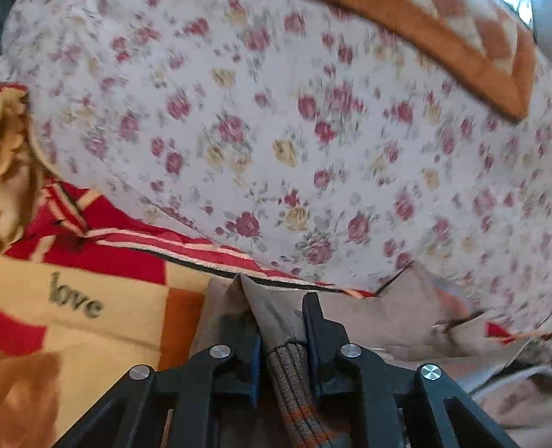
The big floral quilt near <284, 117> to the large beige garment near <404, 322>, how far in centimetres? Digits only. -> 24.0
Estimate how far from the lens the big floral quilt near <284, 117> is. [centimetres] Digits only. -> 24.5
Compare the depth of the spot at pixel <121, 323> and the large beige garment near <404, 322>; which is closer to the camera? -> spot at pixel <121, 323>
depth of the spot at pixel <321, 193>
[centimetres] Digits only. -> 25.1
